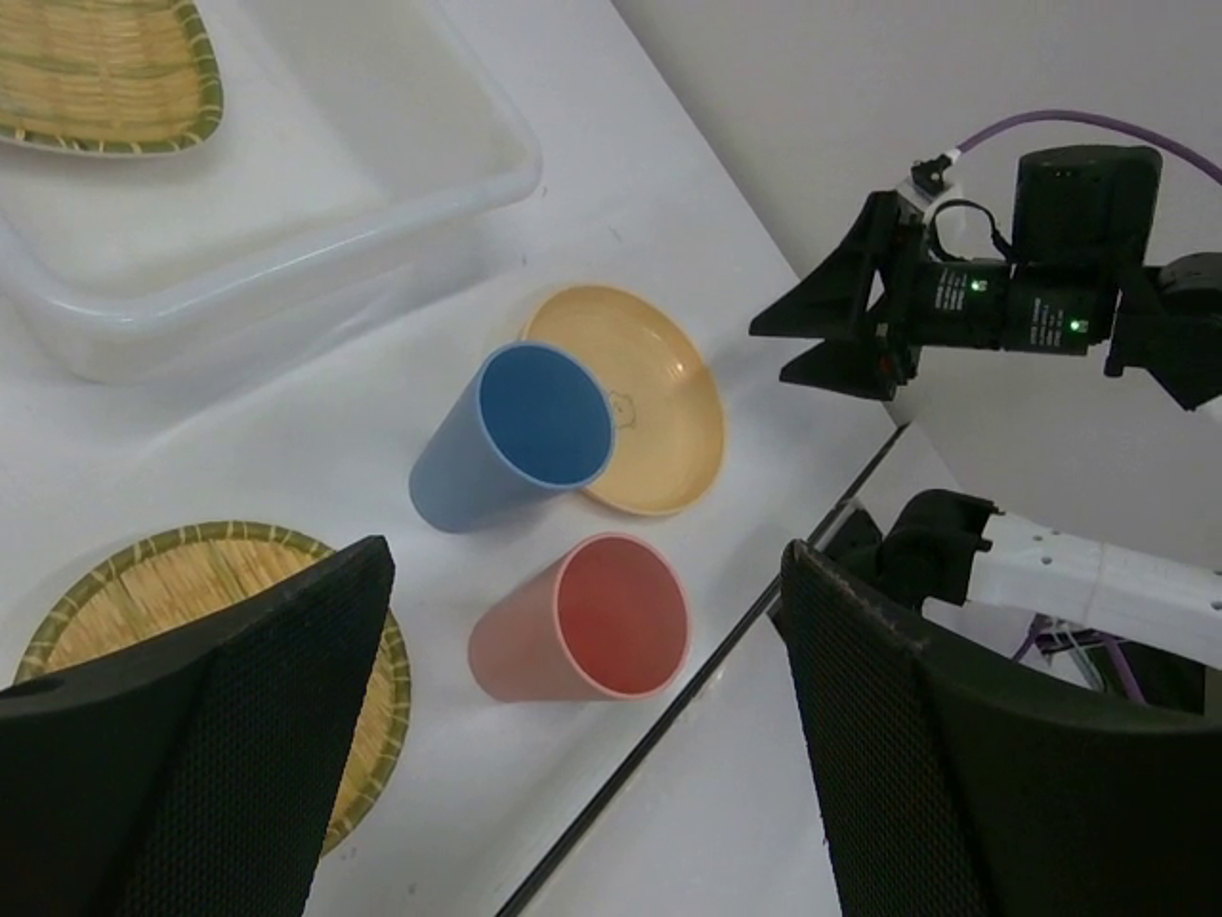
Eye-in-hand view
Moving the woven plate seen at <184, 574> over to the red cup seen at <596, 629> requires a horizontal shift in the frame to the right.
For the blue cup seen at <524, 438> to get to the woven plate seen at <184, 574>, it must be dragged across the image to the left.
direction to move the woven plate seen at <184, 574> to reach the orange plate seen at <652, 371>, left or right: right
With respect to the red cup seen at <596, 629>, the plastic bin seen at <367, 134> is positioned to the left in the frame.
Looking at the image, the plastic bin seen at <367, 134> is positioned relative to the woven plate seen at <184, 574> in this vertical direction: up.
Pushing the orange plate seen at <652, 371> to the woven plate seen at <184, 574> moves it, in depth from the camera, closer
